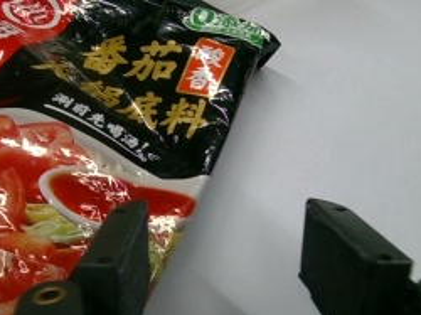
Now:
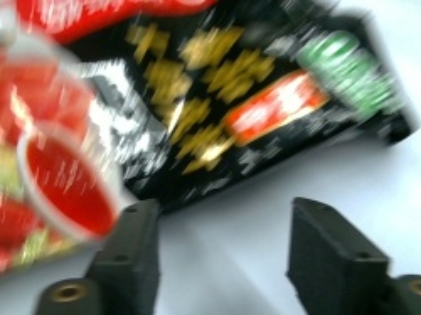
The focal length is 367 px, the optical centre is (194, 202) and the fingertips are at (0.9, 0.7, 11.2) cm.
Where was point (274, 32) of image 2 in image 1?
[153, 21]
